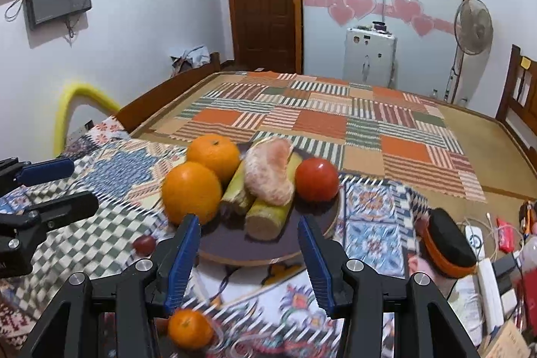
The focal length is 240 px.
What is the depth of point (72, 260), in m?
0.21
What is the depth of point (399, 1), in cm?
126.3
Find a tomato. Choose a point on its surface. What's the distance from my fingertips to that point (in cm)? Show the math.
Where the fingertips would meet: at (249, 228), depth ≈ 12.9 cm
Tomato: at (317, 179), depth ≈ 22.8 cm
Forward = object depth - fingertip depth = 22.8 - 12.9 = 9.9 cm
Right of the fingertips ≈ 6.8 cm
Down from the fingertips ≈ -2.0 cm
Total distance = √(forward² + right² + down²) = √(9.9² + 6.8² + (-2.0)²) = 12.2 cm
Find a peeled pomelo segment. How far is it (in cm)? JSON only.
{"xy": [268, 173], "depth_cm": 22.1}
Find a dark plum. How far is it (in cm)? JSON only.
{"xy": [144, 244], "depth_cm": 21.8}
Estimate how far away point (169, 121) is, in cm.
90.1
